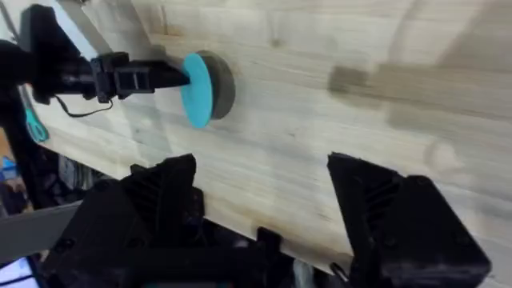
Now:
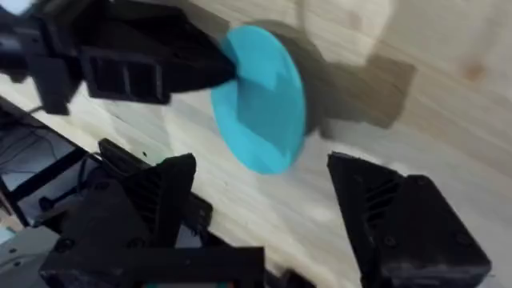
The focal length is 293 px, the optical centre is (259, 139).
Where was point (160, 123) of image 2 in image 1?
[163, 134]
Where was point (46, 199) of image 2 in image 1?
out of view
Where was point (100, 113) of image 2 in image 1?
[131, 144]
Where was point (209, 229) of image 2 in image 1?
[206, 217]
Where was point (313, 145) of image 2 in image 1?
[237, 111]
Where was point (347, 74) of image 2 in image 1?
[235, 63]
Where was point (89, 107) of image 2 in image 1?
[125, 143]
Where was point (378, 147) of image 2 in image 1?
[262, 98]
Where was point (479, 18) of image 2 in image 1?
[266, 21]
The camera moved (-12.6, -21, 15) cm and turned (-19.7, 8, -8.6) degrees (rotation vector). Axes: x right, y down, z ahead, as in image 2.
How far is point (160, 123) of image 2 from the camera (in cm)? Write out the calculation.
Match in image 1: (163, 134)
Lens distortion: small
Without the rotation = (163, 134) rotated by (19.7, -8, 8.6) degrees = (115, 4)
Shift in y = 4 - 123 = -119 px
Pixels from centre = 4 - 139 = -135 px
Depth = (focal length * move down - pixels from centre * move ahead) / shift = (293 * (-21) - (-135) * 15) / (-119) = (-6153 - (-2025)) / (-119) = -4128 / (-119) = 34.7 cm
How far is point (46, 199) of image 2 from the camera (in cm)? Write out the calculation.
Match in image 1: out of view, so can't triangulate
Estimated depth: about 179.2 cm
